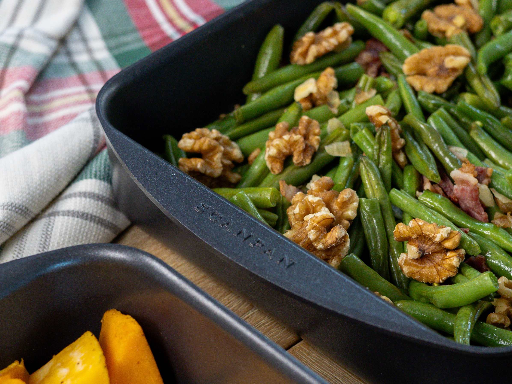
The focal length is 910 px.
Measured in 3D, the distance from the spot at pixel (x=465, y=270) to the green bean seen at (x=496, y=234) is 25 mm.
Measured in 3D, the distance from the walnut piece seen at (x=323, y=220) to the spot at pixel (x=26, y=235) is 150 mm.
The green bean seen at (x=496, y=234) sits 381 mm from the camera.
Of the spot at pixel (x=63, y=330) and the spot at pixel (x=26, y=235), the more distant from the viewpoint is the spot at pixel (x=26, y=235).
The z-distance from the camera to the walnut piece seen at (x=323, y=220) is 373 mm.
